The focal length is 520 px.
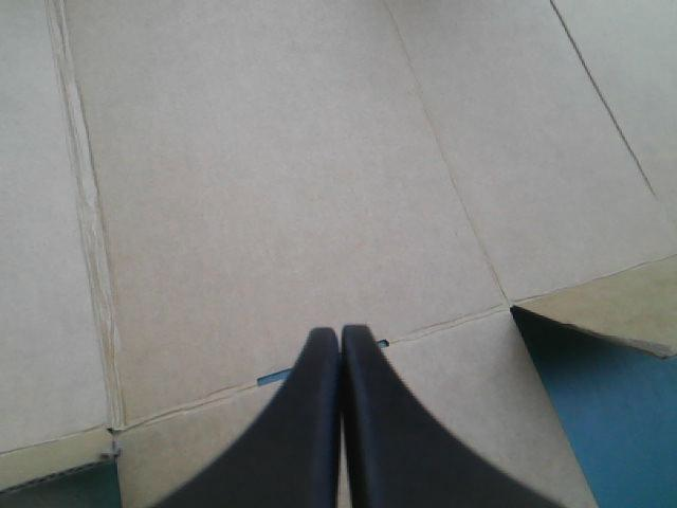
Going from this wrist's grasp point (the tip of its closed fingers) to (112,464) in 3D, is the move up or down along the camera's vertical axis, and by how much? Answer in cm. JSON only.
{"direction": "down", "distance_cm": 5.9}

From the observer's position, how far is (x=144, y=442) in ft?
0.68

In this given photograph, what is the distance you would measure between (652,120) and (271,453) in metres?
0.30

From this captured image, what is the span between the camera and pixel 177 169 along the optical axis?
0.26m

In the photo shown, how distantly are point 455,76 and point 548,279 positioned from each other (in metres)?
0.12

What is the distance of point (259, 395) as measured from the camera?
0.713ft

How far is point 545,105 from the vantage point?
11.51 inches

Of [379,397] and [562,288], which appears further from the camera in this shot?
[562,288]

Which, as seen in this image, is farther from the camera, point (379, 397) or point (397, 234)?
point (397, 234)

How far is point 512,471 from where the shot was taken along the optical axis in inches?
8.44

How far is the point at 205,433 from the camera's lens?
0.21 m

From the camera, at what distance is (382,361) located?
0.10m

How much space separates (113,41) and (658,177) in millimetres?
298

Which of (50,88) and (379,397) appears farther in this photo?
(50,88)

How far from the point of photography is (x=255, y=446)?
7.2cm

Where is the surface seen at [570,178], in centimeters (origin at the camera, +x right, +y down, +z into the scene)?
(12.3, -2.6, 27.4)

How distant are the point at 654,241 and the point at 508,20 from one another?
0.15 m

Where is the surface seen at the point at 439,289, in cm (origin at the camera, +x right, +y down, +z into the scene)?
(4.9, 2.9, 24.3)

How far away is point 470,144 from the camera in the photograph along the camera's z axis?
0.910 ft

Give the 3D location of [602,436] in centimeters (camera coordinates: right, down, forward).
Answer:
(11.3, 8.8, 22.4)

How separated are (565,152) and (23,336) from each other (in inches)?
10.71

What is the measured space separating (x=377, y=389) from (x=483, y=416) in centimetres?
15.4

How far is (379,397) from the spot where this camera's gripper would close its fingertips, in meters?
0.04

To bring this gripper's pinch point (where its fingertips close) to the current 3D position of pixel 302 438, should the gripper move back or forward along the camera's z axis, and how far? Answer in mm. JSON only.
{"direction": "back", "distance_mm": 46}

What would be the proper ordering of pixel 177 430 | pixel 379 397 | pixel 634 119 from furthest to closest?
pixel 634 119
pixel 177 430
pixel 379 397

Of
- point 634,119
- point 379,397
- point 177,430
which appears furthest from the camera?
point 634,119

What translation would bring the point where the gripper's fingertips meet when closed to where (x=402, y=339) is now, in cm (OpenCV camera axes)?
(2.9, 1.8, 11.2)
